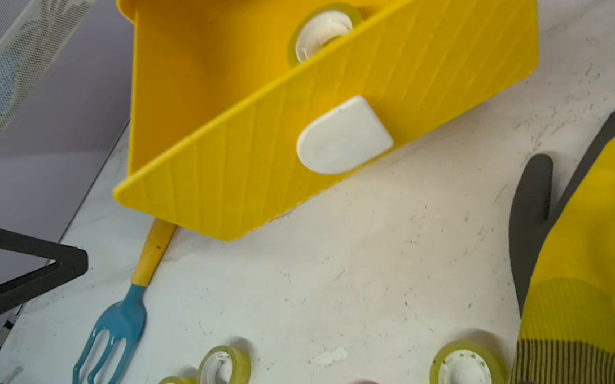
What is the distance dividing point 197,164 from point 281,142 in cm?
3.5

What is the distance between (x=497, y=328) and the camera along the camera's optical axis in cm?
25.3

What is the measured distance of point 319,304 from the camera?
13.63 inches

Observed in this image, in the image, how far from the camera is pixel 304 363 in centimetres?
33.1

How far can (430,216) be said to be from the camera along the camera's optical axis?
318mm

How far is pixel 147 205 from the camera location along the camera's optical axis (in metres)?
0.182

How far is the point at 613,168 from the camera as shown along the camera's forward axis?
8.56 inches

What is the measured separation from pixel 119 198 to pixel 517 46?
174 mm

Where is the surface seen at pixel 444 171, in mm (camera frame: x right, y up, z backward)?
(126, 17, -327)

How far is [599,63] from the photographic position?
11.12 inches

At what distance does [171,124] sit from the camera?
0.224 m

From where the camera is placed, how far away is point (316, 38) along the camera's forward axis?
8.56 inches

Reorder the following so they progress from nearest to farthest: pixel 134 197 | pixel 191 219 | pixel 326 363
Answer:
pixel 134 197 → pixel 191 219 → pixel 326 363

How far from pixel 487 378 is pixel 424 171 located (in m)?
0.171

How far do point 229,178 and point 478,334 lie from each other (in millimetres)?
205

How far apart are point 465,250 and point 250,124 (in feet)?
0.694

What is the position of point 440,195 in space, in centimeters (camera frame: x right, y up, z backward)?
(11.9, -0.3, -32.0)

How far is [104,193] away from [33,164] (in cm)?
13.9

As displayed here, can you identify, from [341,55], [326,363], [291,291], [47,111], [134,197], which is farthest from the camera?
[47,111]

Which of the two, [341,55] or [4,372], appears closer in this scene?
[341,55]

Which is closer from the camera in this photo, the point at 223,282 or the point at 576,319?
the point at 576,319

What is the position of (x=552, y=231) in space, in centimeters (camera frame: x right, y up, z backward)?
(16.2, -2.5, -22.5)

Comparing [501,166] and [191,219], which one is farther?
[501,166]
